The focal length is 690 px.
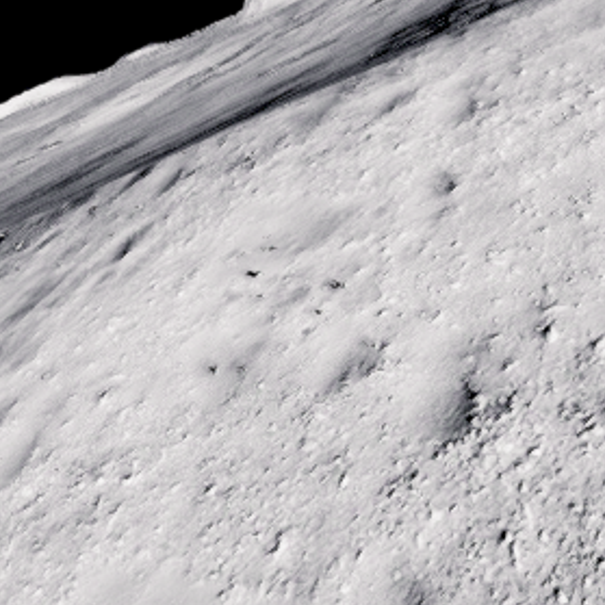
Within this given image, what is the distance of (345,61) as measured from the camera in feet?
43.6

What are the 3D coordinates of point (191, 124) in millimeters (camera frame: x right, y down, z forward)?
(-2472, -4068, 15219)

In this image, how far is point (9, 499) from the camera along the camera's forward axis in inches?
252

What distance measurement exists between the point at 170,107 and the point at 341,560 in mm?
18829

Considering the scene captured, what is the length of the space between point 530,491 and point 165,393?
343 cm

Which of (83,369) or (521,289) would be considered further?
(83,369)

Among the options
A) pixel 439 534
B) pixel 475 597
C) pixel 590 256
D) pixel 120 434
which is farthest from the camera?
pixel 120 434

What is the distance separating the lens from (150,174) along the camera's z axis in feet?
33.3

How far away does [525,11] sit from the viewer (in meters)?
9.60

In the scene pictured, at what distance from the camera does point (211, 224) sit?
823cm

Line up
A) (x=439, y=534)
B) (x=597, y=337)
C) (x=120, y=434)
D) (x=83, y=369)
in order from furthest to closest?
(x=83, y=369), (x=120, y=434), (x=597, y=337), (x=439, y=534)

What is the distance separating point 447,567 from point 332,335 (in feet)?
7.75

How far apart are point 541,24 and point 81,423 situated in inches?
296

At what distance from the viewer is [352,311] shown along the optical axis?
6232 mm

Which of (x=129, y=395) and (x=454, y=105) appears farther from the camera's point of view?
(x=454, y=105)

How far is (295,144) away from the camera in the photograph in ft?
28.9

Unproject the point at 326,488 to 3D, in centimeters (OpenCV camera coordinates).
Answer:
(17, 122, 496)

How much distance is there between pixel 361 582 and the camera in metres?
4.36

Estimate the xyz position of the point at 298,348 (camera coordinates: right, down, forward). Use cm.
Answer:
(-3, 35, 621)

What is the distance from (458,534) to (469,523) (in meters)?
0.09

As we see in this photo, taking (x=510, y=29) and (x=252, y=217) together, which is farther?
(x=510, y=29)

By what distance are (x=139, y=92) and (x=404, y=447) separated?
25.2m

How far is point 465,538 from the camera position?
4237mm
